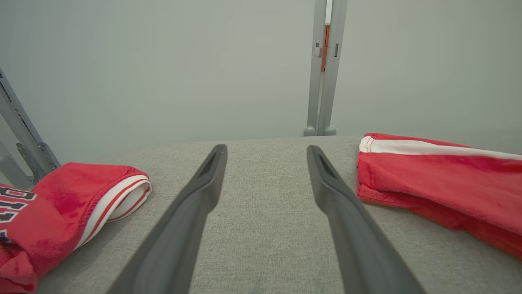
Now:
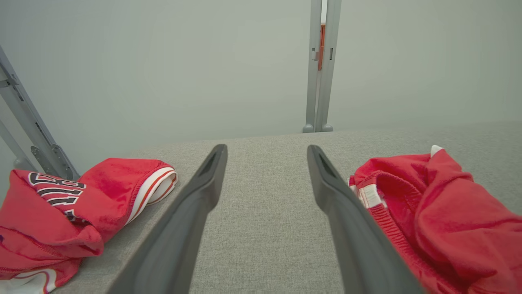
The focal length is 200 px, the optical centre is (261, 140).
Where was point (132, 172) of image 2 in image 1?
[93, 182]
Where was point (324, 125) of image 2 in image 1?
[327, 128]
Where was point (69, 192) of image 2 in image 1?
[9, 206]
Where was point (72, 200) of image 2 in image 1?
[9, 216]
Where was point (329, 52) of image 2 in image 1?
[334, 49]
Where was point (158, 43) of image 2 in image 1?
[148, 35]
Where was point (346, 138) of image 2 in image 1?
[352, 143]
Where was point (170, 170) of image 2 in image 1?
[142, 178]
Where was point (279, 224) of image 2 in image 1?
[269, 255]
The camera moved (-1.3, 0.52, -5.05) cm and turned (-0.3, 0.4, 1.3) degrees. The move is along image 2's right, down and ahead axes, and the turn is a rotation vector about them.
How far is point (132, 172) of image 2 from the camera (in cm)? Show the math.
Same point in image 1: (93, 182)
Lens distortion: too large to triangulate
Estimated depth: about 25.9 cm
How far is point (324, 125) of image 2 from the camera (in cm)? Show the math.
Same point in image 1: (327, 128)
Lens distortion: small
Without the rotation = (327, 128) rotated by (0.3, -0.4, -1.3) degrees = (325, 126)
Disparity in x = 325 - 324 = 1 px, too small to triangulate
Estimated depth: about 73.2 cm
